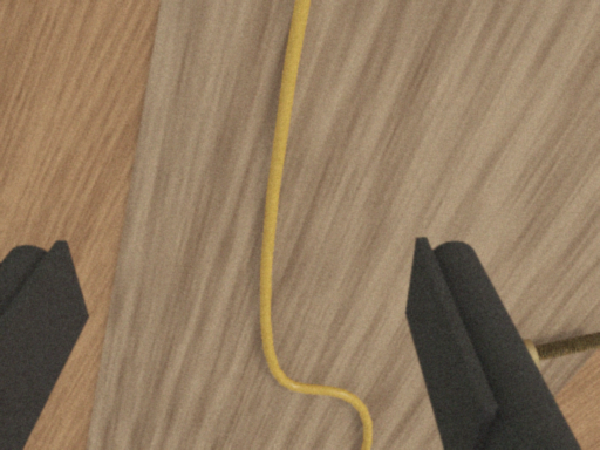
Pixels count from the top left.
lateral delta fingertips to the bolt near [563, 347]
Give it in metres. Right 0.139 m.
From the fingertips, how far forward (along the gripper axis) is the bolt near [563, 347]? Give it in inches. About 3.6 in.
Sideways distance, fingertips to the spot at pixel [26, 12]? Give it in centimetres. Left 7.9 cm.
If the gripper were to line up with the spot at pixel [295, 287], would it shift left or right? Right.
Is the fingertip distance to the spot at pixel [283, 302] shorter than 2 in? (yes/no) No.
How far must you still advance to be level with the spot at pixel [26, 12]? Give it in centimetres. About 10.2 cm.
